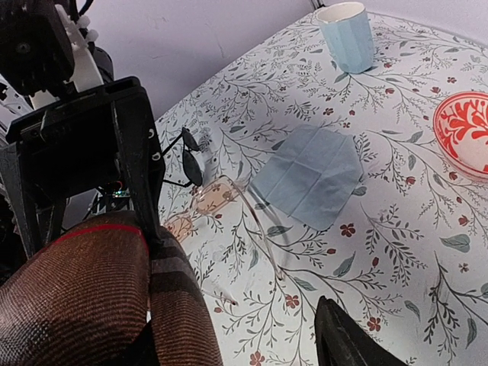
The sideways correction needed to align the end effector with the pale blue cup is 14.5 centimeters right.
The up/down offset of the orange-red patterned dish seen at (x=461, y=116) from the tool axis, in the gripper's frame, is 6.1 centimeters up.
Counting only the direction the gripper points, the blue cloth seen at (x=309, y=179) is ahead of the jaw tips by 23.3 centimeters.
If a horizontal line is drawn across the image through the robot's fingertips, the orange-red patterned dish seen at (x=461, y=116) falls above it.
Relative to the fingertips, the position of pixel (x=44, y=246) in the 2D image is higher.
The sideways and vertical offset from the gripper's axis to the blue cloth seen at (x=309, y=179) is 8.1 centimeters right and 4.9 centimeters down.
